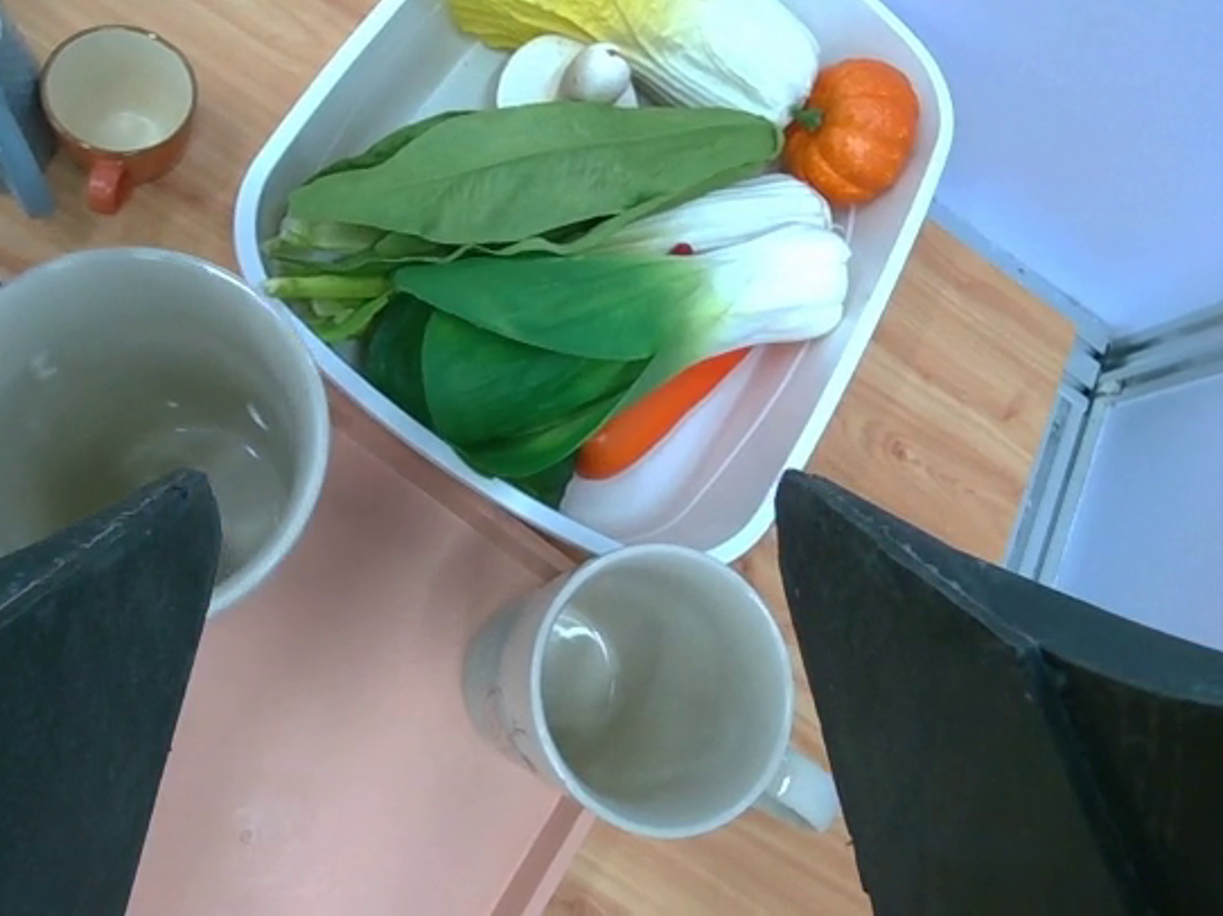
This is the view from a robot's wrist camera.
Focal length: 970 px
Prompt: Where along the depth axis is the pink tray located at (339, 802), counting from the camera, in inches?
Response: 16.1 in

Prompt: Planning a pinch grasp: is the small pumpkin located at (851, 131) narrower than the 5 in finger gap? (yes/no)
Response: yes

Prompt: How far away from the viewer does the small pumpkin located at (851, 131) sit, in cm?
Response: 51.3 cm

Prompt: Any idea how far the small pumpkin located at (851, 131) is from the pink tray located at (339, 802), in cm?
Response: 41.3 cm

